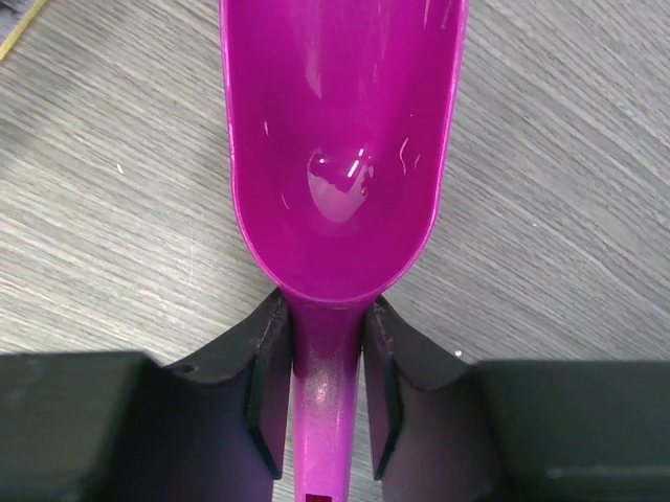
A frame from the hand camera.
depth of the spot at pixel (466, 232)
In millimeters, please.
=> 166 mm
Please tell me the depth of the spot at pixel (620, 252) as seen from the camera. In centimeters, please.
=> 18.1 cm
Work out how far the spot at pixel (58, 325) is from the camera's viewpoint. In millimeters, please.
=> 149 mm
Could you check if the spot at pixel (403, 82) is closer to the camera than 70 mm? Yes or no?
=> no
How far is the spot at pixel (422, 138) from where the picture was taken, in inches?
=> 4.4 in
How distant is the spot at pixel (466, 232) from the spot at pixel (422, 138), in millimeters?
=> 65 mm
